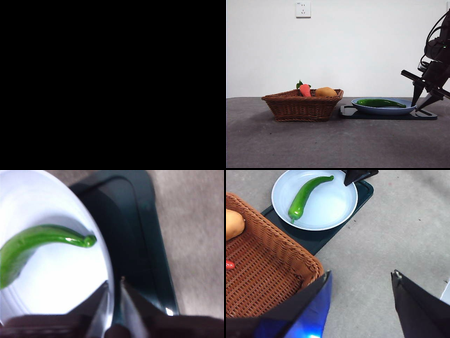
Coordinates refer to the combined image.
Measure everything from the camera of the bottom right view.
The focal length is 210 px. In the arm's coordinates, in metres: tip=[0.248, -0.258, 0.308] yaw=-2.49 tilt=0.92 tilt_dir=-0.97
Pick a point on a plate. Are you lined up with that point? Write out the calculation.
Plate: pixel (329, 208)
Spot straight below the gripper: (352, 334)
Gap right in the image ≈ -0.062 m
Gap up in the image ≈ 0.281 m
Image right, in the arm's axes = (cos(yaw), sin(yaw)) = (cos(-2.49), sin(-2.49)) = (-0.795, -0.606)
Image up, in the arm's axes = (-sin(yaw), cos(yaw)) = (0.606, -0.795)
Move = gap right * image right + gap up * image up = -0.062 * (-0.795, -0.606) + 0.281 * (0.606, -0.795) = (0.220, -0.186) m
Goal = tip + move = (0.248, -0.258) + (0.220, -0.186) = (0.468, -0.444) m
Length of the move = sqrt(0.220^2 + (-0.186)^2) = 0.288 m
Lined up (within 0.02 m)? 0.288 >= 0.02, so no
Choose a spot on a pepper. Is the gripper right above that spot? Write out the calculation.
Pepper: pixel (305, 196)
Spot straight below the gripper: (352, 334)
Gap right in the image ≈ -0.120 m
Gap up in the image ≈ 0.296 m
Image right, in the arm's axes = (cos(yaw), sin(yaw)) = (cos(-2.49), sin(-2.49)) = (-0.795, -0.606)
Image up, in the arm's axes = (-sin(yaw), cos(yaw)) = (0.606, -0.795)
Move = gap right * image right + gap up * image up = -0.120 * (-0.795, -0.606) + 0.296 * (0.606, -0.795) = (0.275, -0.163) m
Goal = tip + move = (0.248, -0.258) + (0.275, -0.163) = (0.523, -0.421) m
Length of the move = sqrt(0.275^2 + (-0.163)^2) = 0.320 m
Lined up (within 0.02 m)? 0.320 >= 0.02, so no
